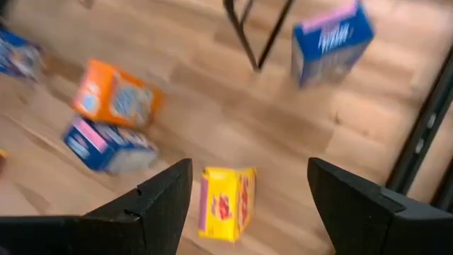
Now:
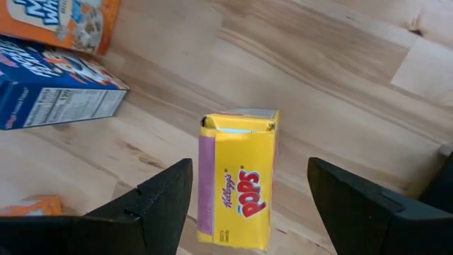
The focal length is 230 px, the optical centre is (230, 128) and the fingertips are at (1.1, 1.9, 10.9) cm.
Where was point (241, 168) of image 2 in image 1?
[221, 194]
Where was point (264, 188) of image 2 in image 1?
[232, 205]
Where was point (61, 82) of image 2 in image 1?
[127, 147]
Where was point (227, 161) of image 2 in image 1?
[214, 191]
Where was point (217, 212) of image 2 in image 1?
[208, 217]
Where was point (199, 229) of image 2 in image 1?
[199, 227]
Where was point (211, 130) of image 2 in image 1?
[207, 176]
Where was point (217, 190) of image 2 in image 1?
[208, 205]
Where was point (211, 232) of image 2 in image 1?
[204, 229]
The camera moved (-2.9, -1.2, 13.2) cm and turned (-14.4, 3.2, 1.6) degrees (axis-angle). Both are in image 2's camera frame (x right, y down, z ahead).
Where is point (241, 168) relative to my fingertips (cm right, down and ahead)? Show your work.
In image 1: (221, 194)
Lens distortion: small
With the camera's turn undone = (221, 194) rotated by (14.4, -3.2, -1.6) degrees = (210, 135)
Parallax in y = 135 - 168 = -33 px
Pixels from centre = 135 - 128 = 7 px
Depth = (focal length * move down - pixels from centre * move ahead) / parallax = (230 * (-1.2) - 7 * 13.2) / (-33) = (-276 - 92.4) / (-33) = -368.4 / (-33) = 11.2 cm
Right of the camera = (x - centre x) * depth / focal length = (241 - 230) * 11.2 / 230 = 0.5 cm
Down from the camera = (y - centre y) * depth / focal length = (168 - 128) * 11.2 / 230 = 1.9 cm
From the fingertips = (right, down, depth) - fingertips = (0.5, 1.9, 11.2) - (1.1, 1.9, 10.9) = (-0.6, 0.0, 0.3) cm
Between the fingers? yes
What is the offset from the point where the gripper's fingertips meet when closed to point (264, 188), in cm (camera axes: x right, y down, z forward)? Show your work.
In image 1: (232, 205)
Lens distortion: small
With the camera's turn undone = (232, 205) rotated by (14.4, -3.2, -1.6) degrees = (221, 145)
Parallax in x = 221 - 264 = -43 px
Pixels from centre = 221 - 230 = -9 px
Depth = (focal length * move right - pixels from centre * move ahead) / parallax = (230 * (-2.9) - (-9) * 13.2) / (-43) = (-667 - (-118.8)) / (-43) = -548.2 / (-43) = 12.7 cm
Right of the camera = (x - centre x) * depth / focal length = (264 - 230) * 12.7 / 230 = 1.9 cm
Down from the camera = (y - centre y) * depth / focal length = (188 - 128) * 12.7 / 230 = 3.3 cm
From the fingertips = (right, down, depth) - fingertips = (1.9, 3.3, 12.7) - (1.1, 1.9, 10.9) = (0.8, 1.4, 1.8) cm
Between the fingers? no
